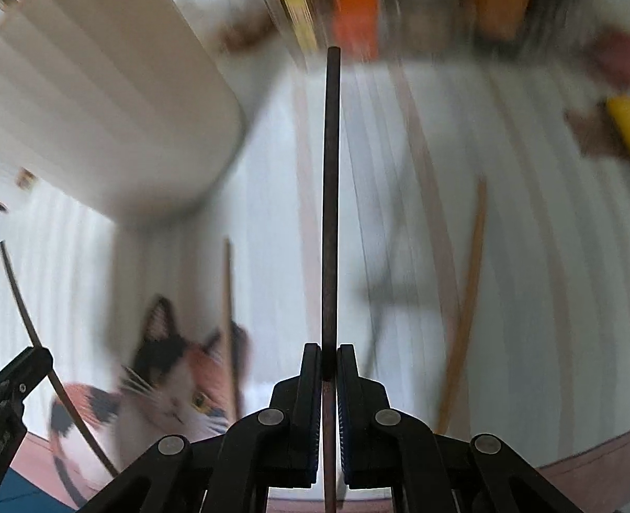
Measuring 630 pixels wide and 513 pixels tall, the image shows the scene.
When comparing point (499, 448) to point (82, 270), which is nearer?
point (499, 448)

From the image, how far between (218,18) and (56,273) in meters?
0.32

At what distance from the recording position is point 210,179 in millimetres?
243

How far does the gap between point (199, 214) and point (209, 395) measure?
0.450ft

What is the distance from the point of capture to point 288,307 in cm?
21.8

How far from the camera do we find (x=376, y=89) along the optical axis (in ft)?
0.82

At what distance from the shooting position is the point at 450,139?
0.23m

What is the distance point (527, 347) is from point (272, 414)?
18.7 cm

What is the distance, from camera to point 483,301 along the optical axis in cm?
19.4

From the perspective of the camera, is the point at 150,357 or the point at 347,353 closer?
the point at 347,353

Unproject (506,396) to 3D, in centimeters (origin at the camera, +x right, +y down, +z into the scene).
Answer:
(12.7, 9.3, 17.4)

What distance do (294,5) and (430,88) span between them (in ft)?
0.44

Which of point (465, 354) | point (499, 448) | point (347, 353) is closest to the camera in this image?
point (499, 448)

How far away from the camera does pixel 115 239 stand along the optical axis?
9.87 inches

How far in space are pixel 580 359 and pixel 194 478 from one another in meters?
0.25

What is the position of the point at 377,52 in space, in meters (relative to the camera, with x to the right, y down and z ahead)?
(0.052, -0.178, 0.237)

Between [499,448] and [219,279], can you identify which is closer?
[499,448]

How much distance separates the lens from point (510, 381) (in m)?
0.18

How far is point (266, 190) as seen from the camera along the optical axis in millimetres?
244

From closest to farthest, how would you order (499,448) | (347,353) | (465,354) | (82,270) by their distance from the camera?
(499,448), (347,353), (465,354), (82,270)

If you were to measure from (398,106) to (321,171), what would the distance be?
87mm

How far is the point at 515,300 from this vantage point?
0.621ft

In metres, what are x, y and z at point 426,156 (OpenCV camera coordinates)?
(0.083, -0.076, 0.227)
